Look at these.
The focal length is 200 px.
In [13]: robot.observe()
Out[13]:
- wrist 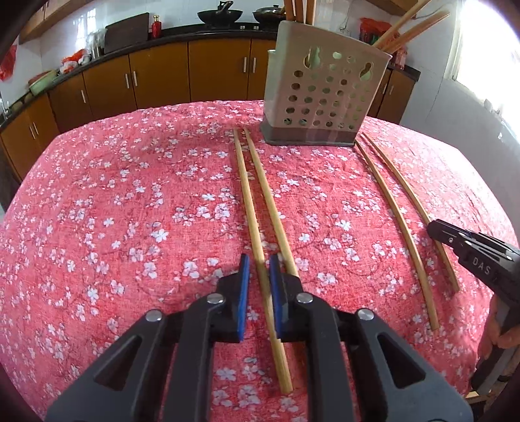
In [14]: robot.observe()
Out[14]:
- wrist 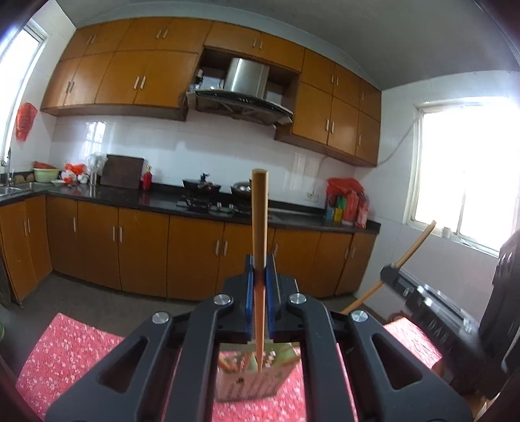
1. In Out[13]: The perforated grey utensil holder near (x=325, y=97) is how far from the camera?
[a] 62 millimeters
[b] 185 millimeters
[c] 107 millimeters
[b] 185 millimeters
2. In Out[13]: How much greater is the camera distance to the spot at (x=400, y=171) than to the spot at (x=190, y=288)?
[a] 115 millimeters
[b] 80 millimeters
[a] 115 millimeters
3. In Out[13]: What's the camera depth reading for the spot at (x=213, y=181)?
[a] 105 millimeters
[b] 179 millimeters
[b] 179 millimeters
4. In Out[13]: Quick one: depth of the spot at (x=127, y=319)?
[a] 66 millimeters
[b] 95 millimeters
[b] 95 millimeters
